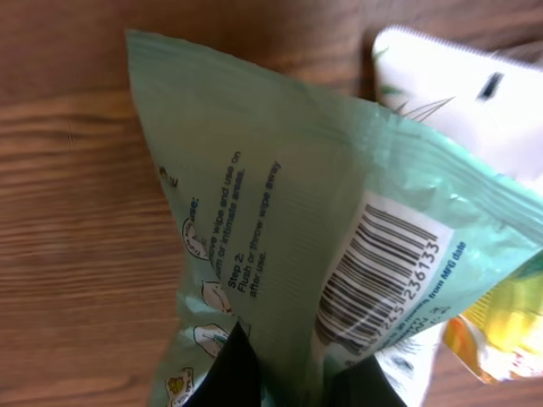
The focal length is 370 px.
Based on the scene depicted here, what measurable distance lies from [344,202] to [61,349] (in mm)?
226

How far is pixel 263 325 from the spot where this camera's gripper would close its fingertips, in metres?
0.030

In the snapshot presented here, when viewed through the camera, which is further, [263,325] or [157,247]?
[157,247]

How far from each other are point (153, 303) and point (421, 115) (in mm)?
161

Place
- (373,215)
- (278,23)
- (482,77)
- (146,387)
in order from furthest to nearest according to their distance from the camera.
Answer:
(146,387) > (278,23) > (482,77) > (373,215)

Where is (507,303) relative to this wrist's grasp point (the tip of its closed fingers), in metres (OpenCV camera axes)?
(0.086, 0.004, 0.039)

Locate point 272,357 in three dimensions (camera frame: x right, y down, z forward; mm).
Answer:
(0, 28, 67)

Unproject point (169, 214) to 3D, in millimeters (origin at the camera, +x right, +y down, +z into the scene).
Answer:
(-47, 5, 171)

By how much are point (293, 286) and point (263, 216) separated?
0.045 feet

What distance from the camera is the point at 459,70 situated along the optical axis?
100 millimetres

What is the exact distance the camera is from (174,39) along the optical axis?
0.434 feet

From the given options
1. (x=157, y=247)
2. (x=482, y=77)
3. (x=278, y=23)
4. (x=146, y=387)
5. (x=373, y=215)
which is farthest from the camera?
(x=146, y=387)

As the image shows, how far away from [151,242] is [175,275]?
2.1cm

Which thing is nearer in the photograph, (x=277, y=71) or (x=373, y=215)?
(x=373, y=215)

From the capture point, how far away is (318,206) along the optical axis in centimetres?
6.3

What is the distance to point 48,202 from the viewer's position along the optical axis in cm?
17.4

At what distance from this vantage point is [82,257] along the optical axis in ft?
0.613

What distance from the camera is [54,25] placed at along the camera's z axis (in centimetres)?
13.8

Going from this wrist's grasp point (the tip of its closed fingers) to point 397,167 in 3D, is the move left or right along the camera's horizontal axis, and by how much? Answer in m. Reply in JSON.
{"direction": "right", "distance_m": 0.018}

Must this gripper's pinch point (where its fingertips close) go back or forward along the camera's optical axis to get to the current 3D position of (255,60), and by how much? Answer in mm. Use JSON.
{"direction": "forward", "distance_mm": 42}

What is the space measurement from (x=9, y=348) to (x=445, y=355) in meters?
0.253

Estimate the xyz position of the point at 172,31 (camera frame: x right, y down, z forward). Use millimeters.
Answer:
(-36, -63, 135)

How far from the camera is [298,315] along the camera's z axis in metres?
0.065

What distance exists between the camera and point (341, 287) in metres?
0.062

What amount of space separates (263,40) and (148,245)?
108mm

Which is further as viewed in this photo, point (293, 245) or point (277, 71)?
point (277, 71)

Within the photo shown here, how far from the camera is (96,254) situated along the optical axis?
0.608 feet
